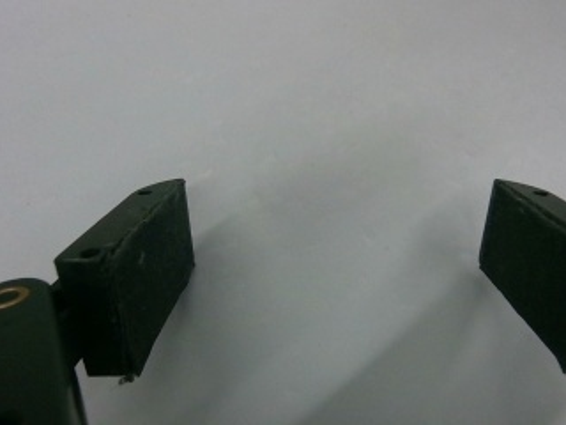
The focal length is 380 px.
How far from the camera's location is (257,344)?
0.310ft

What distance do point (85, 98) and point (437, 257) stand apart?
0.386ft

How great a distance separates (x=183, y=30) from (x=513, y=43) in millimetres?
121

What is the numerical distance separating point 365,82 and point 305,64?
21 millimetres

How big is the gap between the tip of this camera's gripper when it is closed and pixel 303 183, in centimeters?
2.0

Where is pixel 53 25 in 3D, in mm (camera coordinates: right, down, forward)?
(-79, -65, 137)

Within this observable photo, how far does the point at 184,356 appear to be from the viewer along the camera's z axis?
0.307 feet

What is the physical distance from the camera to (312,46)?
134mm

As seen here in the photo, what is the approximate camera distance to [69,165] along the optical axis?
0.377 ft

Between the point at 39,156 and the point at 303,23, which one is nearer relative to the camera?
the point at 39,156

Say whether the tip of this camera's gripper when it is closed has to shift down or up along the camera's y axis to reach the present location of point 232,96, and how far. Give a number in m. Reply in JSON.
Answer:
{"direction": "up", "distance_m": 0.044}

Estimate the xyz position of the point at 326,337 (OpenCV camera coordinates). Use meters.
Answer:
(0.011, 0.031, 0.095)

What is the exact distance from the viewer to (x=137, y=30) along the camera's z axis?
5.37 inches

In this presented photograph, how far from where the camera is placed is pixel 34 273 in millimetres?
102

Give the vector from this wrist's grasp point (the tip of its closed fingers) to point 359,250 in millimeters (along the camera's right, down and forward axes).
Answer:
(3, 4, -7)

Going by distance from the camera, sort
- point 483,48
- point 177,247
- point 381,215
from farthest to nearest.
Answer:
point 483,48, point 381,215, point 177,247

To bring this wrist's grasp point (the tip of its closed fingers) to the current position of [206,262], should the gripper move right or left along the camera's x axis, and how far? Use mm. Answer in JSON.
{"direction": "left", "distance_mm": 39}

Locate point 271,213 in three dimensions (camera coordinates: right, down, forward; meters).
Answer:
(-0.003, 0.000, 0.109)

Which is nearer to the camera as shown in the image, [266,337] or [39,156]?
[266,337]

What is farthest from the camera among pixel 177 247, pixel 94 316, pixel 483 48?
pixel 483 48

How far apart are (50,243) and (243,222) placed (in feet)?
0.168

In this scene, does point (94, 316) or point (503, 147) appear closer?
point (94, 316)

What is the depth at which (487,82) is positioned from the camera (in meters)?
0.128

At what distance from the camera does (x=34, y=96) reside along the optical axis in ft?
0.411

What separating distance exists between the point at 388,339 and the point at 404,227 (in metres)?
0.031

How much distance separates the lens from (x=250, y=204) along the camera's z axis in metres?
0.110

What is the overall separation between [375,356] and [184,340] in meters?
0.047
